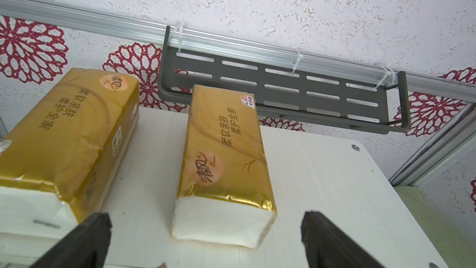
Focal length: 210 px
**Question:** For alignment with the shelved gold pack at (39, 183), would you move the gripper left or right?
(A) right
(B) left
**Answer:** B

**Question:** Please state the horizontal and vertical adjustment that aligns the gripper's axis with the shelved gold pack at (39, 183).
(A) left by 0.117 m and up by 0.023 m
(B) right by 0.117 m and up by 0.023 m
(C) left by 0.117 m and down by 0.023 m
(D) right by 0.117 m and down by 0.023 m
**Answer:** C

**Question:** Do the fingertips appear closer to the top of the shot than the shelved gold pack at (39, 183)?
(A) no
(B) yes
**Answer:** A

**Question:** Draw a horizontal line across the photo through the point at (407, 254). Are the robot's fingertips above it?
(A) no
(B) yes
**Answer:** B

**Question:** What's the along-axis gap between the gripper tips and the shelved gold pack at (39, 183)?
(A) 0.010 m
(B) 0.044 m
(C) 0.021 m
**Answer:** B

